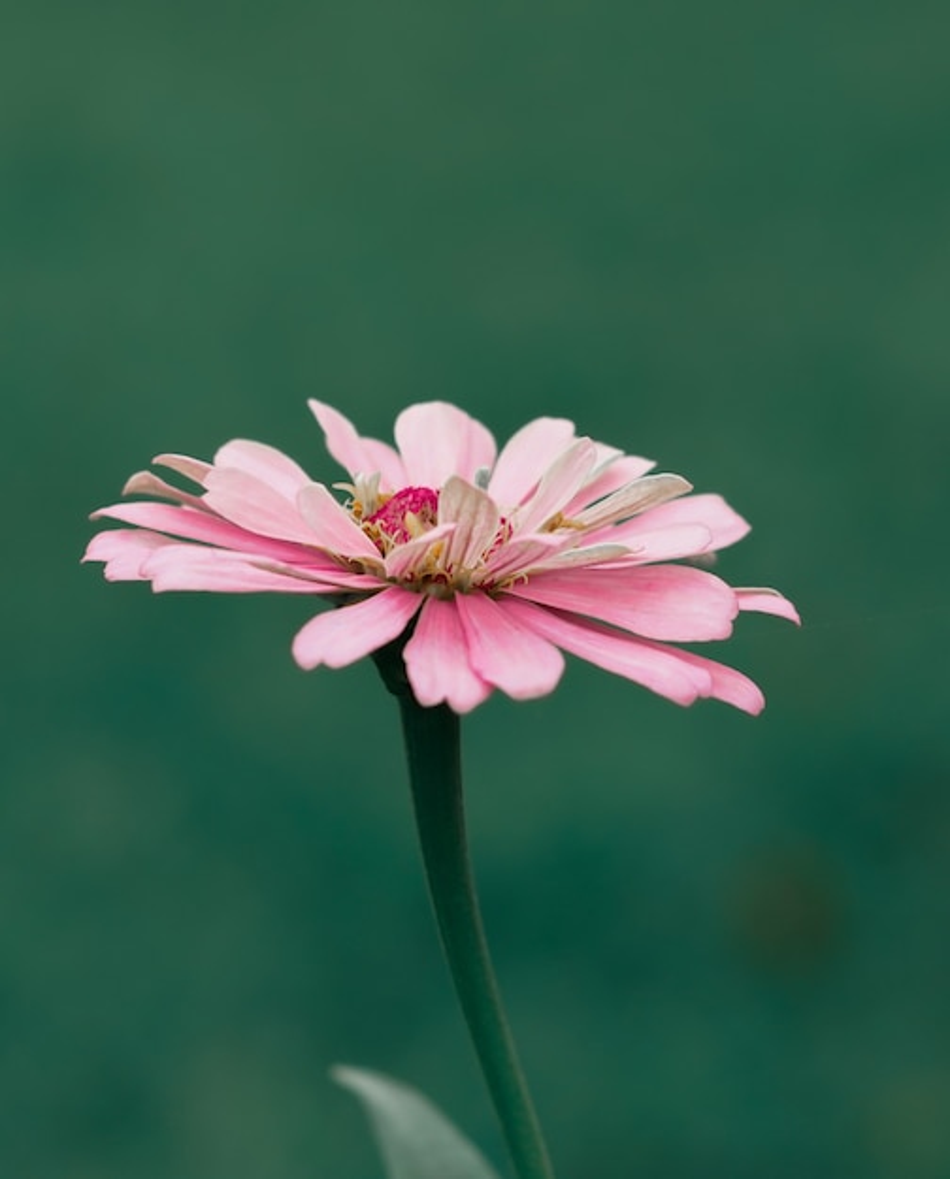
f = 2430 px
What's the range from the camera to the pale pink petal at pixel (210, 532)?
25.7cm.
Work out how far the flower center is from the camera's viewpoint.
26.1cm.
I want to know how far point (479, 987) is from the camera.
24.6cm.
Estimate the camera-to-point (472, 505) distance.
24.6cm.
